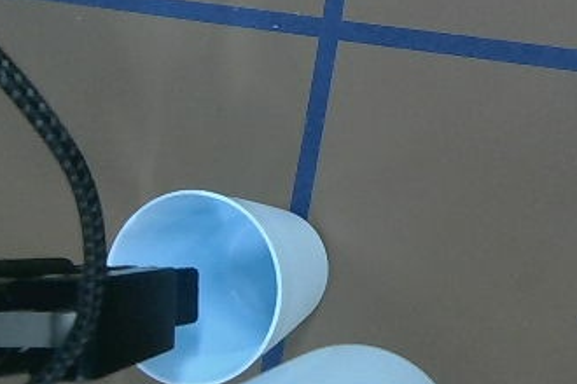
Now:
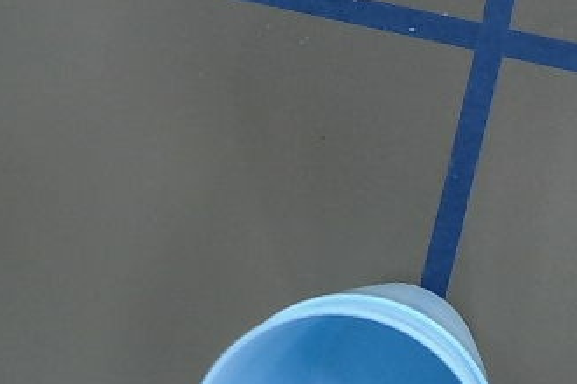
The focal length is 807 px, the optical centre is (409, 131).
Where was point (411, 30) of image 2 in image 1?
[275, 27]
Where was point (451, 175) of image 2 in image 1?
[307, 128]
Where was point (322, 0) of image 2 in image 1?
[214, 12]
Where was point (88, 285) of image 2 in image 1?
[67, 227]
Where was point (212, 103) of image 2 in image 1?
[144, 91]
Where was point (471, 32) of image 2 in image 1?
[316, 25]
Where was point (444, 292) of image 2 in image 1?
[306, 215]
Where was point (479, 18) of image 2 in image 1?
[321, 14]
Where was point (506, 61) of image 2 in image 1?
[340, 44]
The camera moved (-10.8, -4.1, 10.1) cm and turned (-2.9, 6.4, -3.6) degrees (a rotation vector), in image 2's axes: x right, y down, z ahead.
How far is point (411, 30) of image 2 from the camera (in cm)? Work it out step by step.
Match in image 1: (275, 27)
Lens distortion: small
With the camera's turn undone = (275, 27) rotated by (2.9, -6.4, 3.6) degrees = (187, -29)
Shift in x = 187 - 411 = -224 px
Pixels from centre = 187 - 409 = -222 px
Depth = (focal length * move right - pixels from centre * move ahead) / shift = (807 * (-10.8) - (-222) * 10.1) / (-224) = (-8715.6 - (-2242.2)) / (-224) = -6473.4 / (-224) = 28.9 cm
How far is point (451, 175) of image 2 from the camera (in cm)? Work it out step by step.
Match in image 1: (307, 128)
Lens distortion: small
With the camera's turn undone = (307, 128) rotated by (2.9, -6.4, 3.6) degrees = (215, 77)
Shift in x = 215 - 451 = -236 px
Pixels from centre = 215 - 409 = -194 px
Depth = (focal length * move right - pixels from centre * move ahead) / shift = (807 * (-10.8) - (-194) * 10.1) / (-236) = (-8715.6 - (-1959.4)) / (-236) = -6756.2 / (-236) = 28.6 cm
